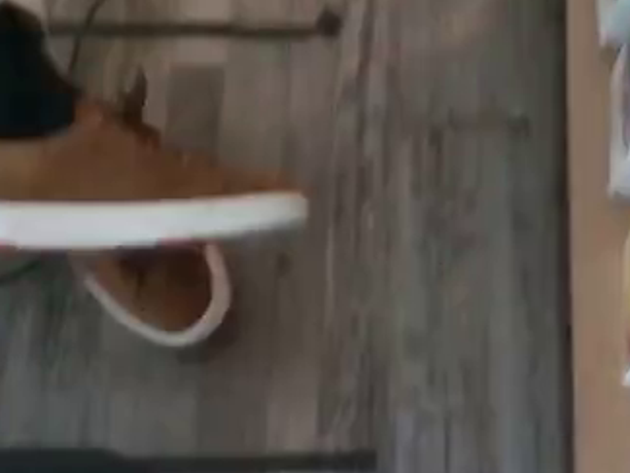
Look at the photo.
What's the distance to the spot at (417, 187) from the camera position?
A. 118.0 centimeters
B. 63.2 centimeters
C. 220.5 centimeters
A
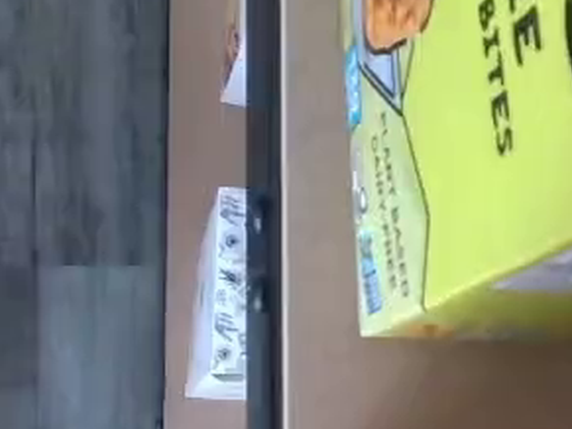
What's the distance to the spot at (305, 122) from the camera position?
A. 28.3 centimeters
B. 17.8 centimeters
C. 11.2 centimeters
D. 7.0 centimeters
A
